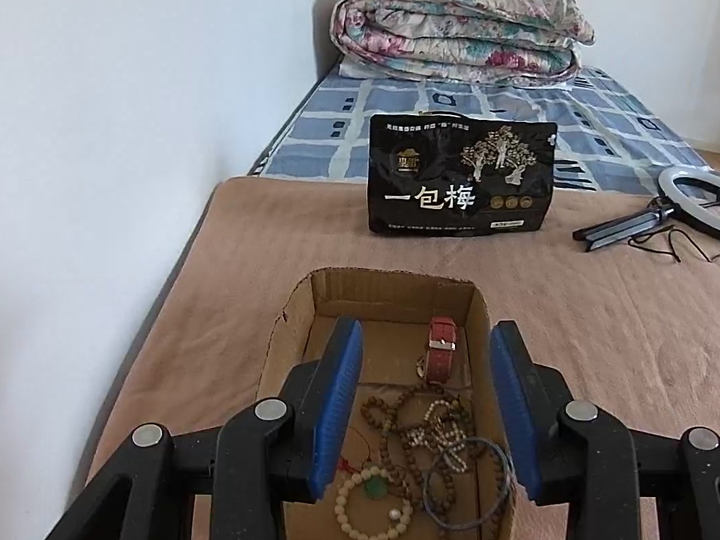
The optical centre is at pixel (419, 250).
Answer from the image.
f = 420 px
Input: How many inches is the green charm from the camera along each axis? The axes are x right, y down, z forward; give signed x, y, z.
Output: (-1.5, 7.8, 10.6)
